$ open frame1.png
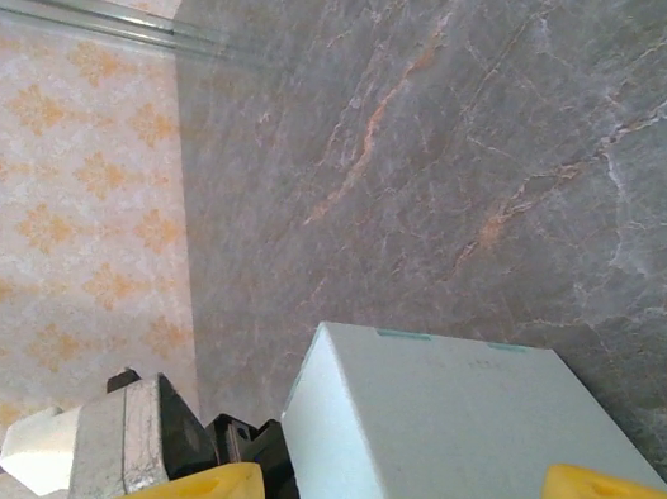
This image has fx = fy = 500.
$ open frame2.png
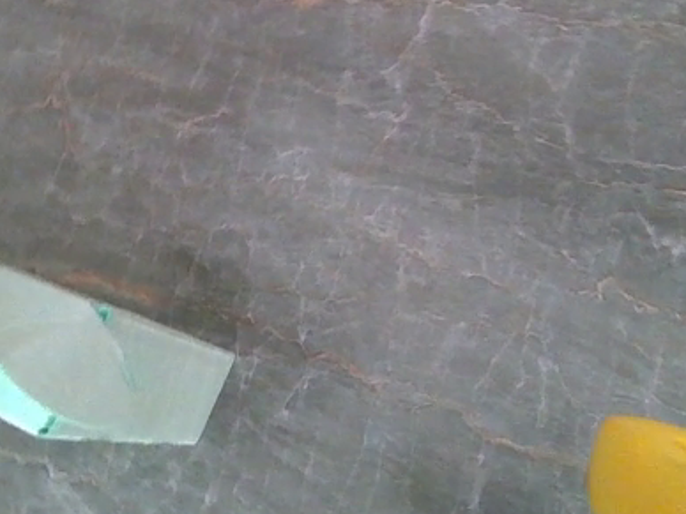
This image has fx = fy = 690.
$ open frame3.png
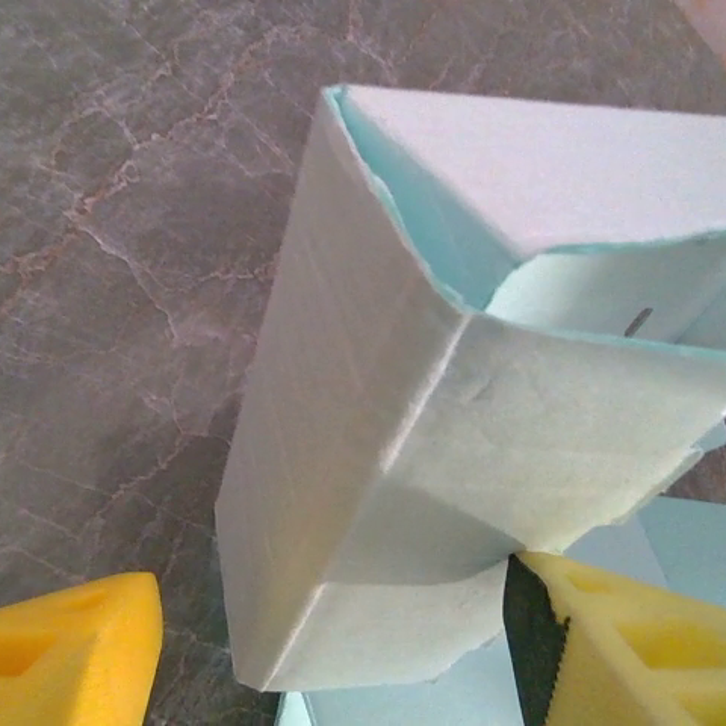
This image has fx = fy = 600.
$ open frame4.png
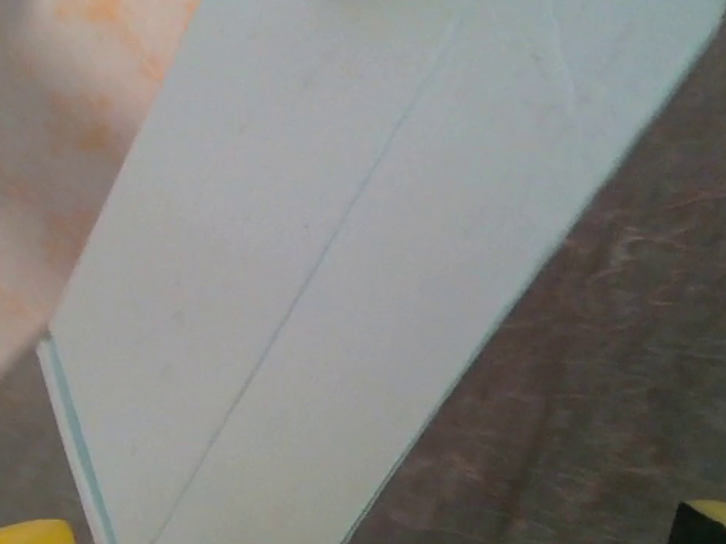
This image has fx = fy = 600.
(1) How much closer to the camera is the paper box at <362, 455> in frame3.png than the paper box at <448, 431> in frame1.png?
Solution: 5.3 centimetres
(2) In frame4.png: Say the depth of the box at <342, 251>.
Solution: 10.5 centimetres
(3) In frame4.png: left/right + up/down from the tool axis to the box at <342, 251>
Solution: 0.5 centimetres to the left; 3.6 centimetres up
